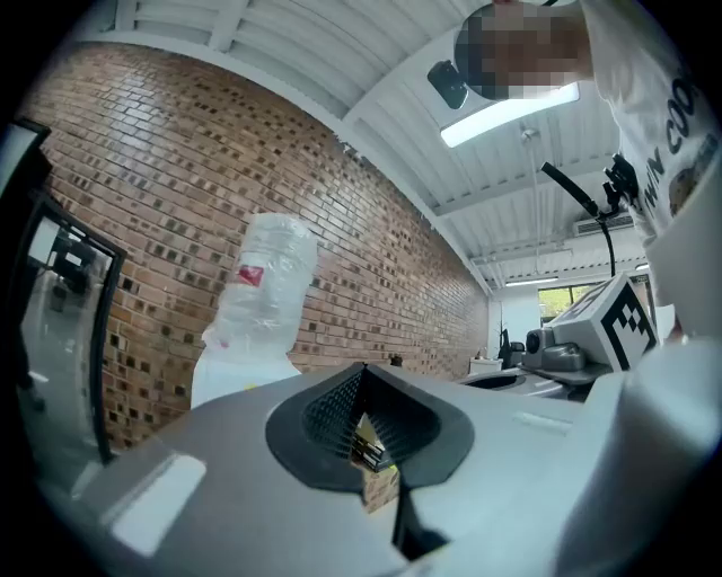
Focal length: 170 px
closer to viewer the dispenser @ x=238, y=366 vs the surface at x=466, y=313 = the dispenser @ x=238, y=366
camera-to-surface at x=266, y=360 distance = 1.3 feet
which nearer the surface at x=477, y=305 vs the surface at x=349, y=282 = the surface at x=349, y=282
farther object (the surface at x=510, y=284 | the surface at x=413, y=174) = the surface at x=510, y=284
the surface at x=513, y=326 depth (from camera) = 11.0 feet
direct distance the surface at x=349, y=282–the dispenser @ x=238, y=366 = 2.6 feet
